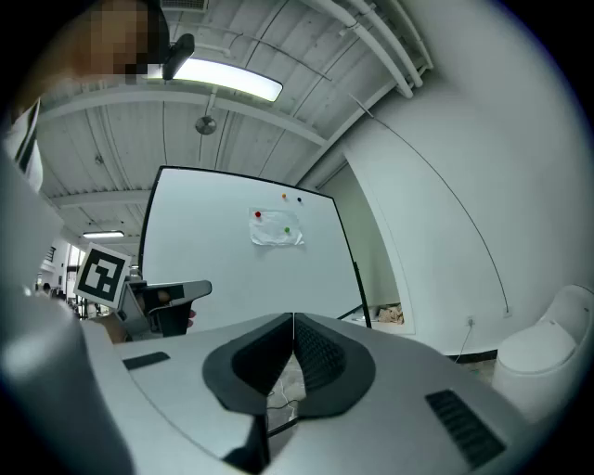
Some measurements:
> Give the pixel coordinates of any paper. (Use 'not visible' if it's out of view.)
<276, 226>
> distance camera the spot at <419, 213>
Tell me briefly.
Along the camera's viewing axis, the spot at <419, 213> is 108 cm out.
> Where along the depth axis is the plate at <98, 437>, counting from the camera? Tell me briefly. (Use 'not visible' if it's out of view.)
not visible
